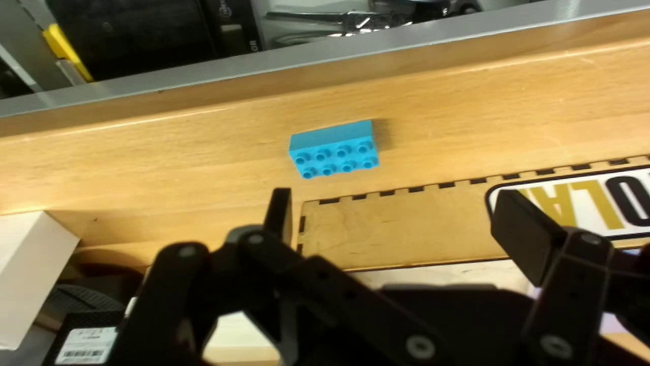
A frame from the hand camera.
Question: What would you say the width of the brick is (centimetres)? Reply in plain English.
Answer: The width across the brick works out to 3.8 cm.

Question: which one is more distant the desk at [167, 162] or the brick
Reply in plain English.
Answer: Of the desk and the brick, the one sitting further away is the desk.

Question: Longest side of the brick — how long (centimetres)? Reply in plain English.
Answer: The span of the brick along its longest direction is 6.6 cm.

